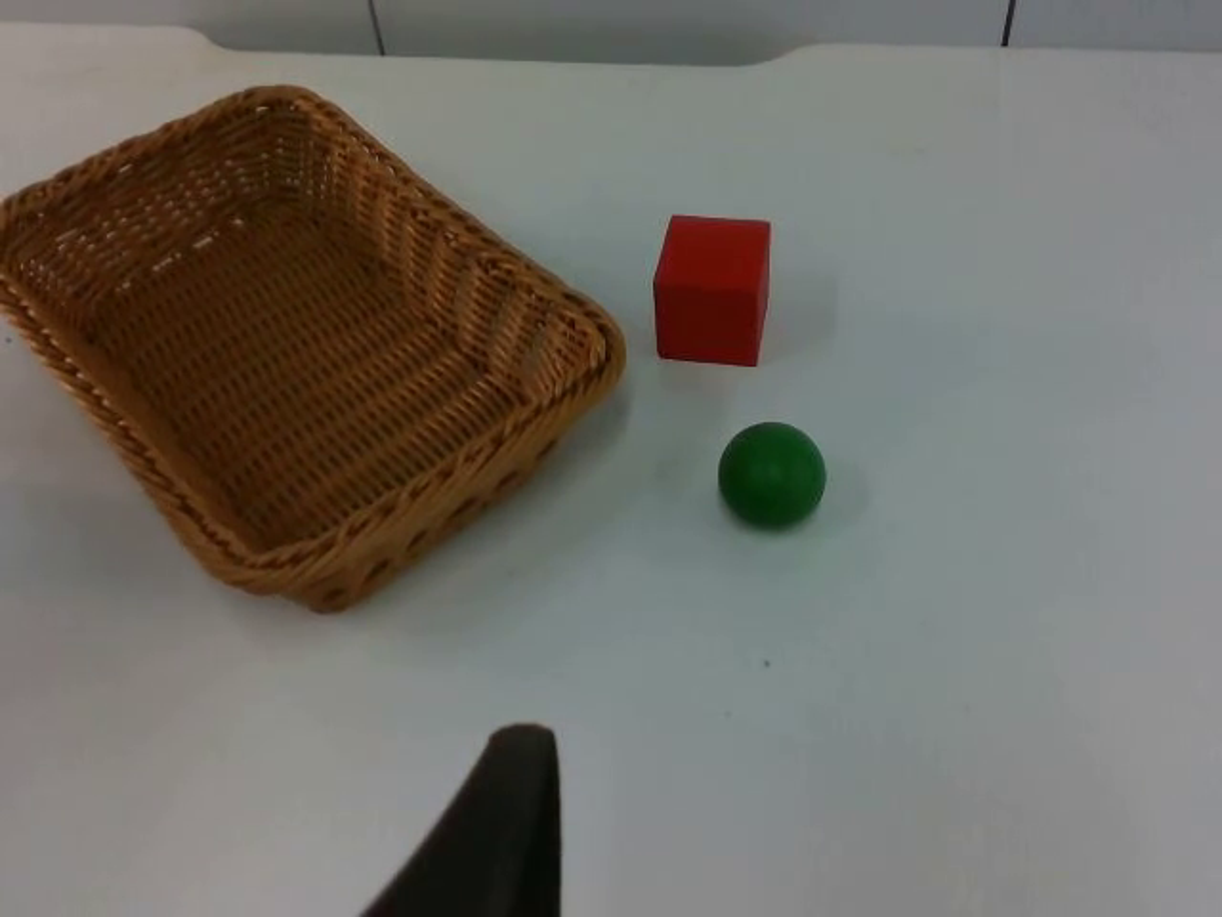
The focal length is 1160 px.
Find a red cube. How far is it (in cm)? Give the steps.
Position in the image: (715, 287)
Edge pixels: (706, 362), (715, 219)
Size in the image = sqrt((715 - 706)^2 + (362 - 219)^2) = 143 px
True size ≈ 6.5 cm
Depth = focal length * true size / size in the image = 1160 * 6.5 / 143 = 52.7 cm
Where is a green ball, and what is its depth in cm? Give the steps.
Position in the image: (772, 474)
Edge pixels: (718, 476), (825, 476)
Size in the image = 825 - 718 = 107 px
True size ≈ 4.2 cm
Depth = focal length * true size / size in the image = 1160 * 4.2 / 107 = 45.5 cm
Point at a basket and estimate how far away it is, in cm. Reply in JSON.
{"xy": [592, 350], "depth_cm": 47.2}
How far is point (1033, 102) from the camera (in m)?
0.67
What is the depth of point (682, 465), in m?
0.51
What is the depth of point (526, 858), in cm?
8.7
